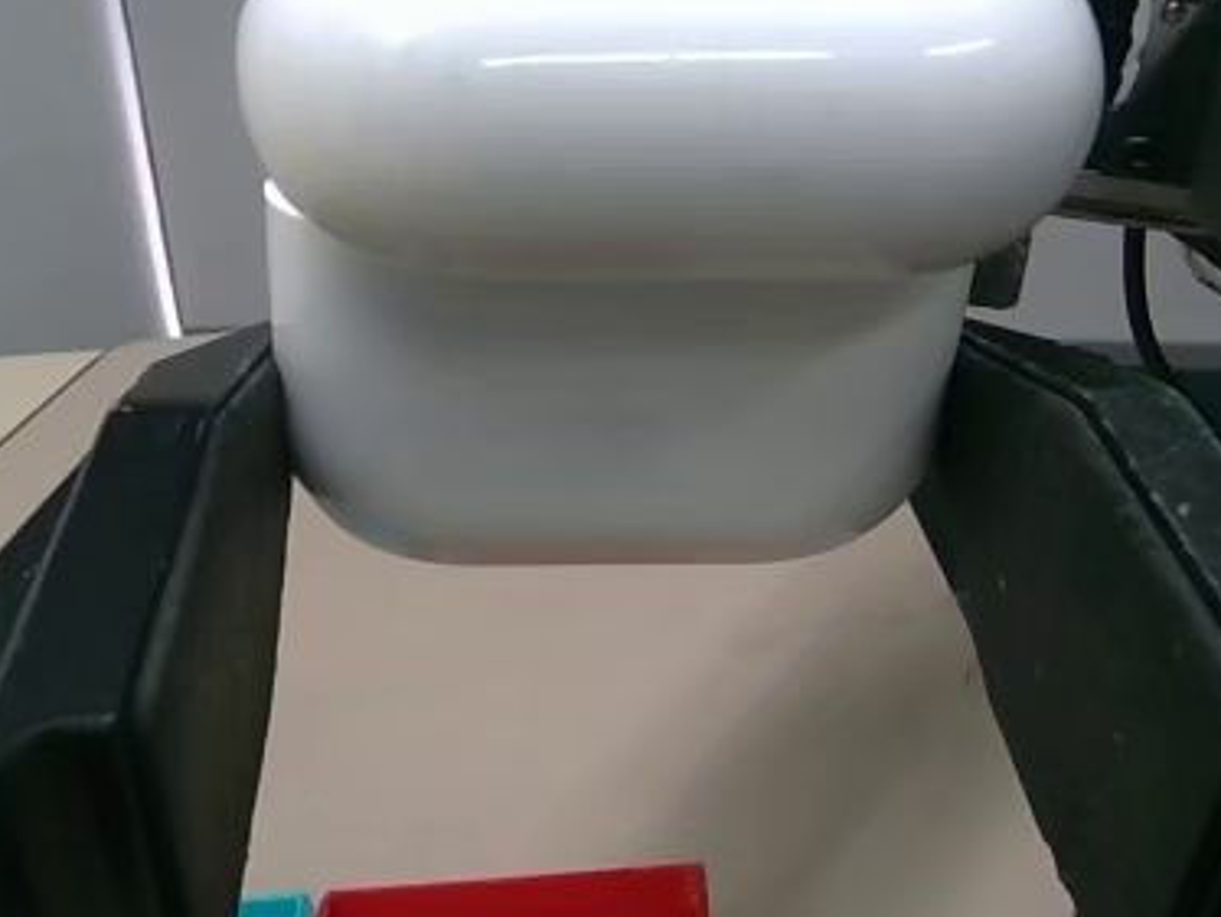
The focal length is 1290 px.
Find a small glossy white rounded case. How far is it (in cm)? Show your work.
Pixel: (641, 197)
Endpoints: (269, 236), (1013, 236)
Span in the image = 1013 - 269 = 744 px
Physical span ≈ 4.6 cm
Depth = focal length · physical span / span in the image = 1290 · 4.6 / 744 = 8.0 cm
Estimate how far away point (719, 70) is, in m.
0.071
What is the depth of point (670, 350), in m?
0.087
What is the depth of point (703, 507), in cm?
9.3
